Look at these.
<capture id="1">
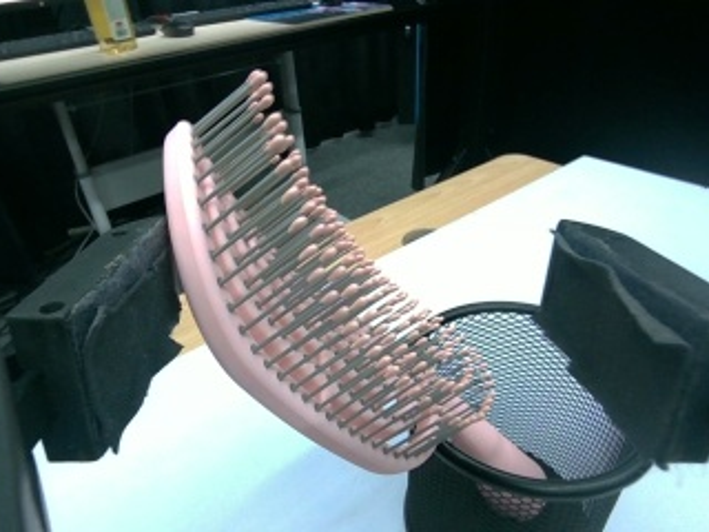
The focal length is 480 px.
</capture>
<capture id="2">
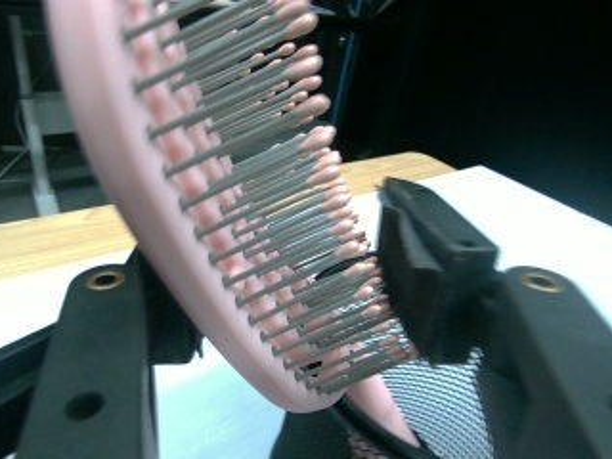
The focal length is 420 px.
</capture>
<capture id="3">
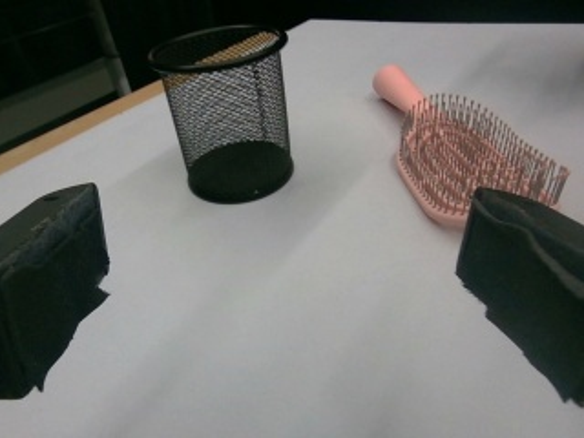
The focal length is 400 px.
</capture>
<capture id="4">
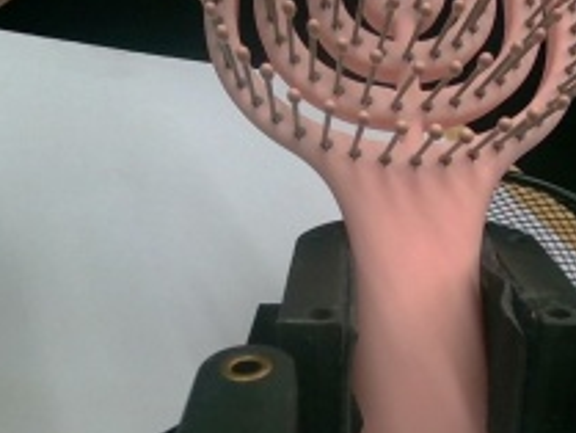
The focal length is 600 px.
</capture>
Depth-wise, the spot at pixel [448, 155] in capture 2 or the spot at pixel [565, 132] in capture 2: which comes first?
the spot at pixel [565, 132] in capture 2
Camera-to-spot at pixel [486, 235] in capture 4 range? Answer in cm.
10 centimeters
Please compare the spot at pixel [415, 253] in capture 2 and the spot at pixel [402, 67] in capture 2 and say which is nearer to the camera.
the spot at pixel [415, 253] in capture 2
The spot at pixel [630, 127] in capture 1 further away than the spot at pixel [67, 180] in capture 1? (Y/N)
N
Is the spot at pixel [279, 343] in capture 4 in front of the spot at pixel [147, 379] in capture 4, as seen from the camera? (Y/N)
Y
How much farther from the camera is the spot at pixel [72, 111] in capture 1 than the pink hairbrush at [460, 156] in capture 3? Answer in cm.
99 centimeters
